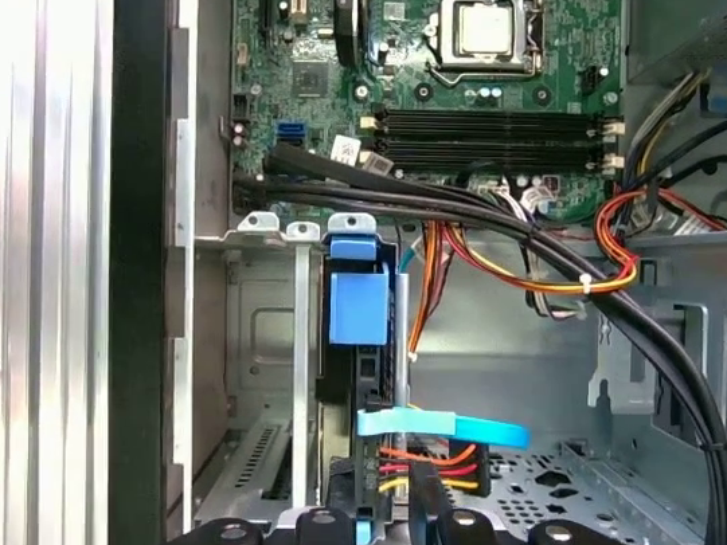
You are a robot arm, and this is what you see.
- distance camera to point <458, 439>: 19 cm.
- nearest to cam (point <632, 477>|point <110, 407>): Point <110, 407>.
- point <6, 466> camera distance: 35 cm.
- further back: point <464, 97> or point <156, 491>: Point <464, 97>.
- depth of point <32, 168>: 34 cm.
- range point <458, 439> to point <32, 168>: 32 cm.
